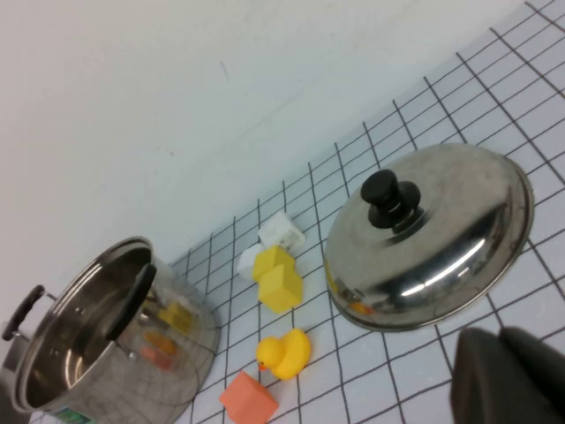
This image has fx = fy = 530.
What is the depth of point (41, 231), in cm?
84.2
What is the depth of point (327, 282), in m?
0.558
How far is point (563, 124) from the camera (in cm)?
50.7
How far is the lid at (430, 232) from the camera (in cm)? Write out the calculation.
Real span ≈ 21.5 cm
Endpoints: (330, 294), (526, 174)
Apparent span = √((526 - 330)² + (294 - 174)²) = 230 px
Distance from the camera = focal length · real span / apparent span = 530 · 21.5 / 230 = 49.5 cm
